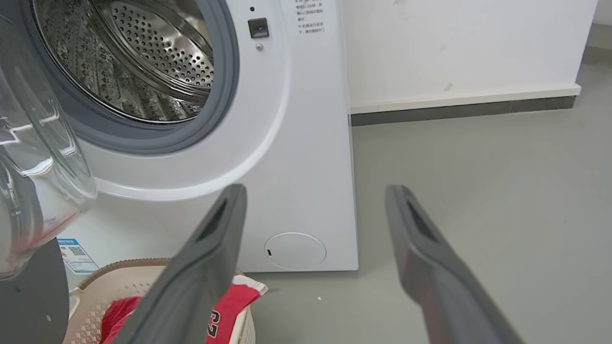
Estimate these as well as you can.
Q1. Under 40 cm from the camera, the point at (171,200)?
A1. No

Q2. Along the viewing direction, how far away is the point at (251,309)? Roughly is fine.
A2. About 67 cm

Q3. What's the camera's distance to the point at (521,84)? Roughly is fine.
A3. About 102 cm

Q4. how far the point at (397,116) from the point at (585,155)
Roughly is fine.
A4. About 50 cm

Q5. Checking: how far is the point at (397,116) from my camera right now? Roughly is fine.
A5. About 112 cm

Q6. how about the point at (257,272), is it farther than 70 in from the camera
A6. No

